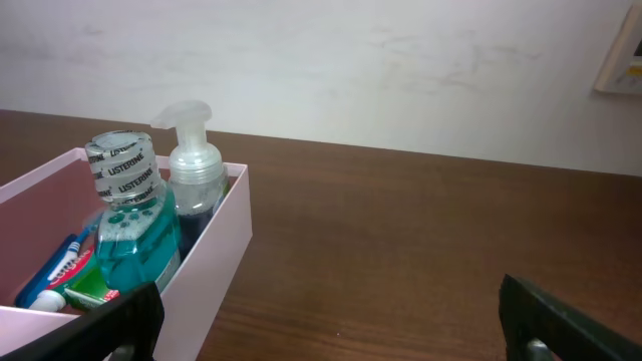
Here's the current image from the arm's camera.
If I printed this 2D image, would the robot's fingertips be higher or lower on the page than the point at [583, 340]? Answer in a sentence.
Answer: The robot's fingertips are higher in the 2D image.
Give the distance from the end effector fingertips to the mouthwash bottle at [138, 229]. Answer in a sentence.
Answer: Measured from the fingertips, the mouthwash bottle at [138, 229] is 12.3 cm away.
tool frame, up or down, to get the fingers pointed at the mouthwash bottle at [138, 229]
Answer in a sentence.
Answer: In the tool frame, the vertical direction toward the mouthwash bottle at [138, 229] is down.
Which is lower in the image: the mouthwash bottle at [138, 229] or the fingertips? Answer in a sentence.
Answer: In the image, the fingertips appear lower than the mouthwash bottle at [138, 229].
